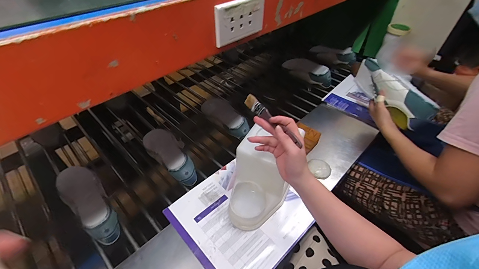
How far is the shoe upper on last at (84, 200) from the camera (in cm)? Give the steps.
Opposite edges: (64, 169), (118, 239)
True size across the view: about 23.6 cm
Apparent size = sqrt((118 - 64)^2 + (239 - 169)^2) = 88 px
Focal length: about 230 px
Distance = focal length * true size / apparent size = 230 * 23.6 / 88 = 61.7 cm
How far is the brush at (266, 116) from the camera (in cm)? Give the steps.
Opposite edges: (246, 97), (300, 148)
True size across the view: about 16.0 cm
Apparent size = sqrt((300 - 246)^2 + (148 - 97)^2) = 74 px
Distance = focal length * true size / apparent size = 230 * 16.0 / 74 = 49.7 cm
